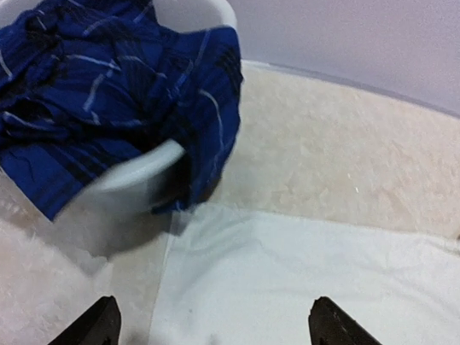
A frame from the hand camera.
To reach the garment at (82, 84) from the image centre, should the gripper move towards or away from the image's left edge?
Towards
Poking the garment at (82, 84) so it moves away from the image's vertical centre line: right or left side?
Right
